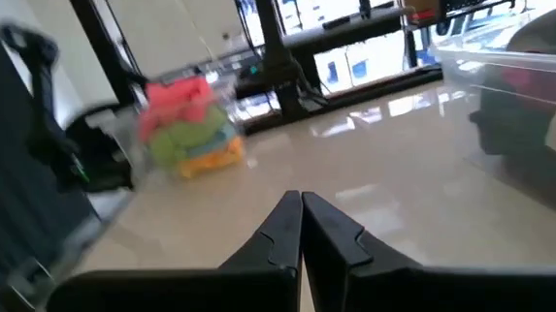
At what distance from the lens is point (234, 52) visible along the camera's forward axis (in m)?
3.48

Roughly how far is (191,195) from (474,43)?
0.49 meters

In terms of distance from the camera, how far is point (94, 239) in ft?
1.71

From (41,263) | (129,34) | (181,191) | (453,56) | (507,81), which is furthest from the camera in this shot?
(129,34)

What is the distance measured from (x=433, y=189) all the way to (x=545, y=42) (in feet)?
0.64

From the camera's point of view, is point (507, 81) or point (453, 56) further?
point (453, 56)

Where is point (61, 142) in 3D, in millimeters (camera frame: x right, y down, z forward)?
(-555, -33, 792)

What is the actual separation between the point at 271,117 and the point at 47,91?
59.1 centimetres

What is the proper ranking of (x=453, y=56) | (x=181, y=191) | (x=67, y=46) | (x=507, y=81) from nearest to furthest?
(x=507, y=81), (x=453, y=56), (x=181, y=191), (x=67, y=46)

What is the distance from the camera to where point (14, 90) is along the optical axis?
2083 mm

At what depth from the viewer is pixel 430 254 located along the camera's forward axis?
0.976 feet

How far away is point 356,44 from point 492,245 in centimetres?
93.7

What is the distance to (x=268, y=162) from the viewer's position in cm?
59.7

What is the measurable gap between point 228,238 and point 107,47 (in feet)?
1.78

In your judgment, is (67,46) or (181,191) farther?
(67,46)

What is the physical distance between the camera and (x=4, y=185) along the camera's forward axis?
2009mm

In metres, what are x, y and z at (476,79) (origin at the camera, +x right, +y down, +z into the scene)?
(0.209, -0.080, 0.330)

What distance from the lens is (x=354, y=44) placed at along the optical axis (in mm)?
1086

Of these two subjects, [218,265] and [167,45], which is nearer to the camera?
[218,265]

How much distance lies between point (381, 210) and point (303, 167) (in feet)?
0.61

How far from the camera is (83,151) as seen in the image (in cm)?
87.9

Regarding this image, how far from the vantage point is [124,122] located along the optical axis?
0.59 meters

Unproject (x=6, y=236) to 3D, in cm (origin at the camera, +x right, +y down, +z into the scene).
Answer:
(-176.4, 52.6, 200.5)
